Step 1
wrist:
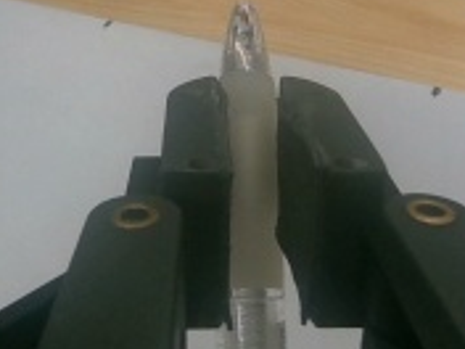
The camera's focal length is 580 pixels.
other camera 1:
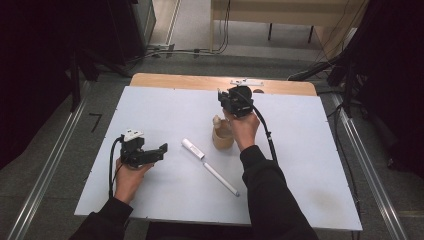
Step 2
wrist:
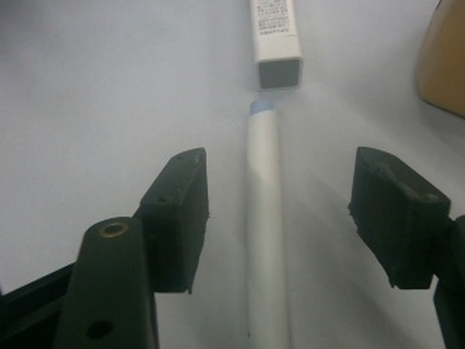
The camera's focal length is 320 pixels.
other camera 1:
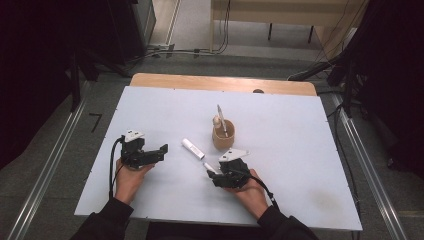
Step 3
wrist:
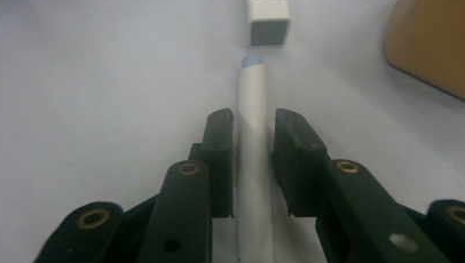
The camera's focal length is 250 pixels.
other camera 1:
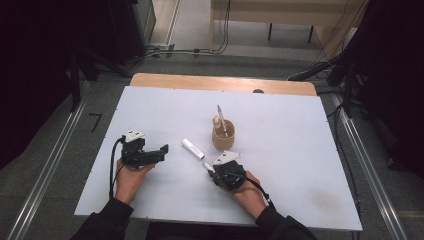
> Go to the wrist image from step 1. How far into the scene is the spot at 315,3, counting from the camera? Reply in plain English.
Approximately 0.368 m.
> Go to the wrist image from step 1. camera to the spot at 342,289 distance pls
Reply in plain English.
It's 0.080 m away.
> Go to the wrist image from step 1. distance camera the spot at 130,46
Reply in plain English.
About 0.340 m.
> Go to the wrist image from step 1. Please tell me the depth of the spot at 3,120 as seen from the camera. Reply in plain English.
It's 0.319 m away.
